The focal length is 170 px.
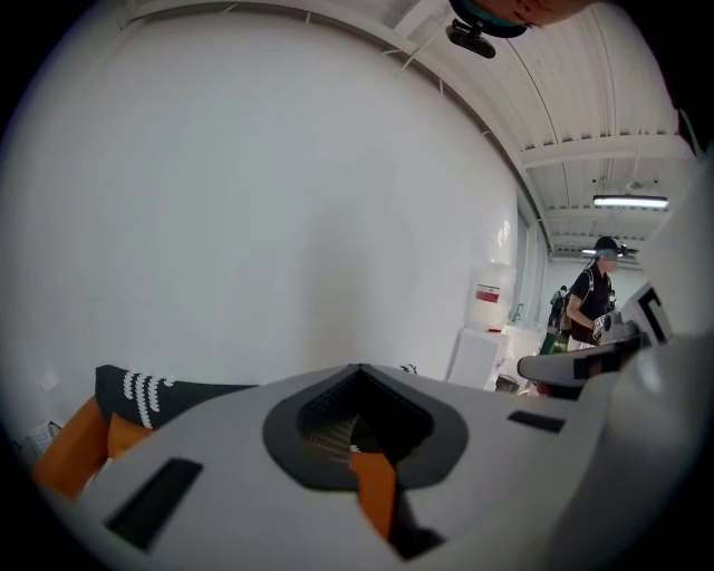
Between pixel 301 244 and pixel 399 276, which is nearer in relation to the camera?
pixel 301 244

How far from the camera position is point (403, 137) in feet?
2.077

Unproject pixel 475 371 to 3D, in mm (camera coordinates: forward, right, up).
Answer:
(839, 722, -523)

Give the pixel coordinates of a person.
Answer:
(592, 301)

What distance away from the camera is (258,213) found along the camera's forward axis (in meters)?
0.458

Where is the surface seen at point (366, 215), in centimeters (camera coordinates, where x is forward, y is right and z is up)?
(61.3, 3.4, 27.1)

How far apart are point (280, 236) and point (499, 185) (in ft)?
5.834

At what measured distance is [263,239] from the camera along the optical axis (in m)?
0.478

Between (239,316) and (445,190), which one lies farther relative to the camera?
(445,190)

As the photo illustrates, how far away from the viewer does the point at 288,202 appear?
0.491 meters

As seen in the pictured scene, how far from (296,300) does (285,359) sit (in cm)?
22.5

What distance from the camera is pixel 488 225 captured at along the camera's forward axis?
102.6 centimetres

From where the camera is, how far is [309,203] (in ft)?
1.708

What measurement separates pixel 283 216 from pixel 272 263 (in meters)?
0.156

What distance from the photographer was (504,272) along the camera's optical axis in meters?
0.801

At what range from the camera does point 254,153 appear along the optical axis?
0.414m

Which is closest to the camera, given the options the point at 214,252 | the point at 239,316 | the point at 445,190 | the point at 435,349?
the point at 214,252

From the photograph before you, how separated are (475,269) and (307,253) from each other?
3.380 ft
